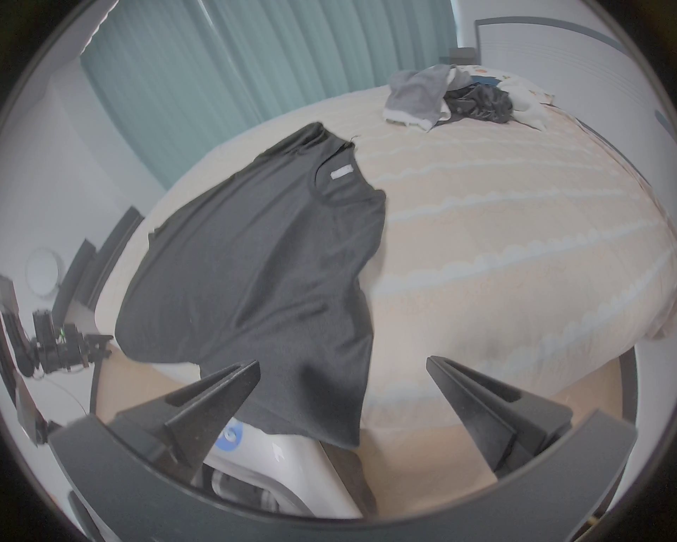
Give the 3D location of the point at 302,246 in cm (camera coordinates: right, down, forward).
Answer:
(-3.7, -2.6, 18.8)

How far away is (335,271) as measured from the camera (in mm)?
155

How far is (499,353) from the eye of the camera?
0.293 feet

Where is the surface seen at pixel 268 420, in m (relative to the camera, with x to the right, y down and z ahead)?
(-0.053, 0.114, 0.110)

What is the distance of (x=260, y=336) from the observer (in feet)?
0.459

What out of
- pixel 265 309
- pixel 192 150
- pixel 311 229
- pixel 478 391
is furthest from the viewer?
pixel 192 150

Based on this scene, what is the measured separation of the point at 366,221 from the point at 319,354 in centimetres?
12.8

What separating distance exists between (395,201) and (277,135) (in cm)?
60.3

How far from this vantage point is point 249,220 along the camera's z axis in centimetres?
25.4

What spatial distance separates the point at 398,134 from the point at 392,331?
0.352 m

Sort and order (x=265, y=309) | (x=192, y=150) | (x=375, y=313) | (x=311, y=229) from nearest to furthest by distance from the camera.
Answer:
(x=375, y=313) < (x=265, y=309) < (x=311, y=229) < (x=192, y=150)

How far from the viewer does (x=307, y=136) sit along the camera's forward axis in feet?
1.163

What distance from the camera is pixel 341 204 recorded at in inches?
8.08

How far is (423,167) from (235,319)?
0.285 metres

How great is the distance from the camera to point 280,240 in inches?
7.95

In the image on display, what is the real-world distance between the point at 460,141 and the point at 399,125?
14.6 centimetres

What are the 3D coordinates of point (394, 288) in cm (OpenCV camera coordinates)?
(4.2, 1.3, 13.5)

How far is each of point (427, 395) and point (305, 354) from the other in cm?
8.7

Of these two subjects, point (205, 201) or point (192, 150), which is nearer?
point (205, 201)

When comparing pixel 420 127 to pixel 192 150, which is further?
pixel 192 150

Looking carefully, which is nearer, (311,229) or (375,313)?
(375,313)

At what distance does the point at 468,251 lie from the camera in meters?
0.132

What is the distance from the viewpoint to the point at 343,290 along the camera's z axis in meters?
0.139
